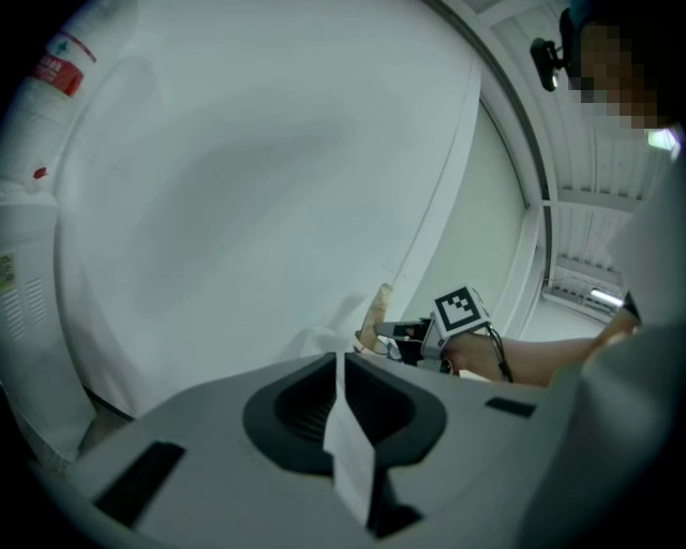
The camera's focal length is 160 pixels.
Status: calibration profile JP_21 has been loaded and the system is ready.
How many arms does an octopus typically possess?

An octopus typically possesses eight arms.

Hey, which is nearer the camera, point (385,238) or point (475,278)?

point (385,238)

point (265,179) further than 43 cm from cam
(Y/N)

N.

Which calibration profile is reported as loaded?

Profile JP_21.

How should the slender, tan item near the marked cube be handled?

It should be held with a light but steady grip so that it is neither dropped nor damaged.

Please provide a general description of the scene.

The view is a wide, distorted image of an indoor space with a large, pale wall, with the camera's own dark gripper at the bottom. A person on the right, whose face is pixelated, extends an arm toward a second gripping device bearing a black-and-white marker. A white appliance with vents stands at the left edge.

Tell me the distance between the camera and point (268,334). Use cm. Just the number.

32.5

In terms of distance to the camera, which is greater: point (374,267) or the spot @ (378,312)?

point (374,267)

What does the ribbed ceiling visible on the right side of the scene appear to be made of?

The ceiling appears to be made of corrugated metal sheeting.

